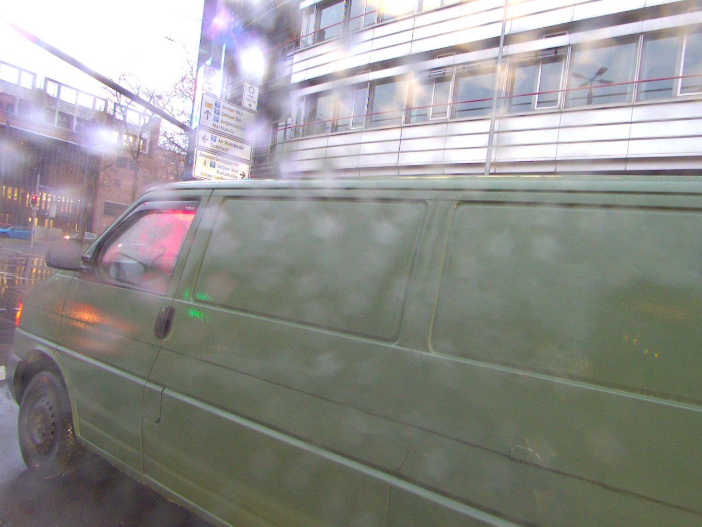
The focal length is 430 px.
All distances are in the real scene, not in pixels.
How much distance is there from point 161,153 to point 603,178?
16.2 m

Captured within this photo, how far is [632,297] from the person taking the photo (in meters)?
1.10

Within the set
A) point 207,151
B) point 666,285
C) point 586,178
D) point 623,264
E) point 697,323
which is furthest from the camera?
point 207,151

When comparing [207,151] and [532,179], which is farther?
[207,151]

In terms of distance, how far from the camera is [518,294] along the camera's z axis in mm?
1319

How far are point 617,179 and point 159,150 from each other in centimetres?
1623

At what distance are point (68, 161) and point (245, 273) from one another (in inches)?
1959

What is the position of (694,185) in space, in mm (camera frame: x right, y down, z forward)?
(989, -216, 1205)

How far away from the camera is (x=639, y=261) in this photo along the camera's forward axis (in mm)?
1127

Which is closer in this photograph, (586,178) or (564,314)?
(564,314)

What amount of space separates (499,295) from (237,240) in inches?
51.8

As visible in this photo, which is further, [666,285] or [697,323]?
[666,285]

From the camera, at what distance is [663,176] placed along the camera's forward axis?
4.10ft

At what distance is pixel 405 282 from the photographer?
1401 mm

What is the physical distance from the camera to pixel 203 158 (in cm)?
1567

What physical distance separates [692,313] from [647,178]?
48 centimetres

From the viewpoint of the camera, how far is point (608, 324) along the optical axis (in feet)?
4.00

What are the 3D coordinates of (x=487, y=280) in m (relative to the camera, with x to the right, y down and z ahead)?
(0.40, 0.05, 1.27)

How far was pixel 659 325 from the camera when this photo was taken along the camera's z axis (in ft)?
3.46

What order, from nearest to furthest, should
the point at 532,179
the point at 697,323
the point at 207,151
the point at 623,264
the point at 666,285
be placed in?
the point at 697,323 → the point at 666,285 → the point at 623,264 → the point at 532,179 → the point at 207,151

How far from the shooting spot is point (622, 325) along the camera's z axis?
1175 millimetres

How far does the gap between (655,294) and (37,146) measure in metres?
68.4

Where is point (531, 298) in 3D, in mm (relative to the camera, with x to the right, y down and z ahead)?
(506, 95, 1187)
